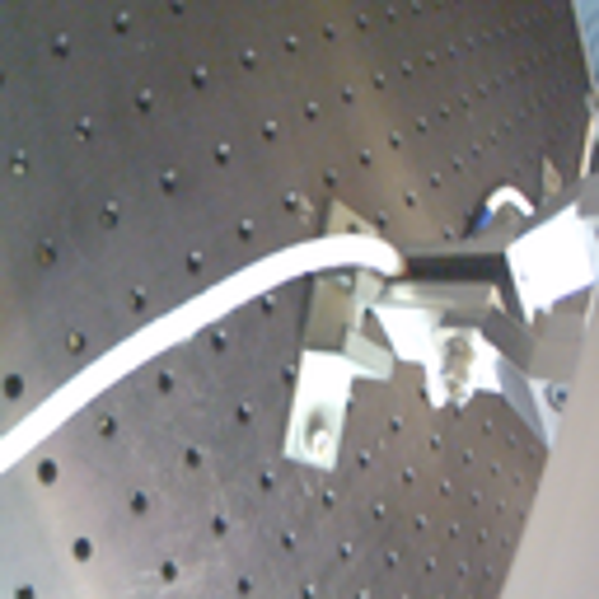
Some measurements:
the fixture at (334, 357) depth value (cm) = 20
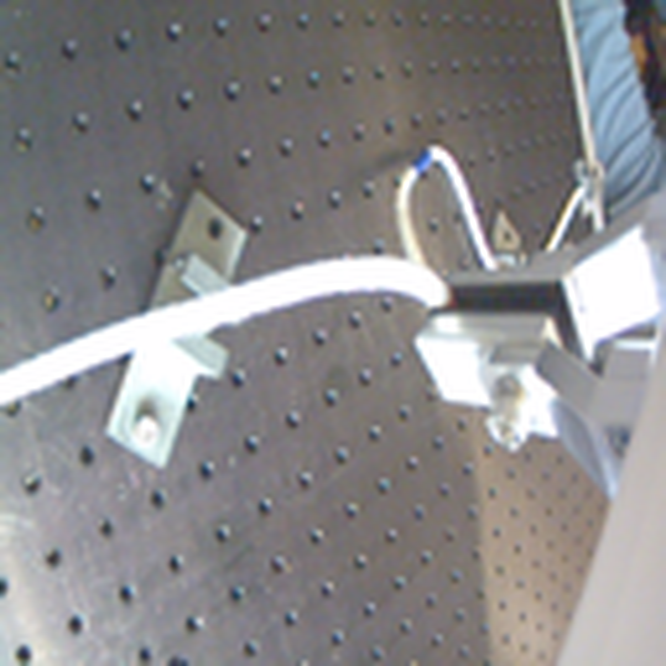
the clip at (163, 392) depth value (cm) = 23
